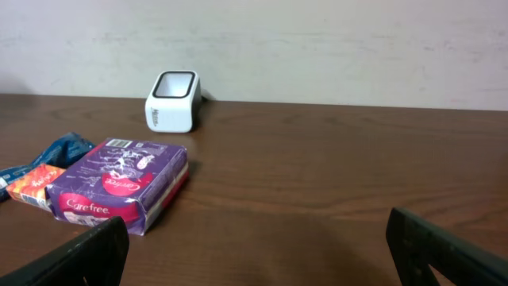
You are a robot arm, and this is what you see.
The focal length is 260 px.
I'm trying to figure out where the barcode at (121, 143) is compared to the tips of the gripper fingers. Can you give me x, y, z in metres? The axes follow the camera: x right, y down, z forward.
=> [-0.178, -0.033, 0.255]
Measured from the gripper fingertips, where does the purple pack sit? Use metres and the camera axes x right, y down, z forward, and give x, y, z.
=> [-0.141, 0.010, 0.186]
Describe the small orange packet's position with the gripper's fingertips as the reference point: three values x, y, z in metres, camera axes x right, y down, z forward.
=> [-0.276, 0.024, 0.217]
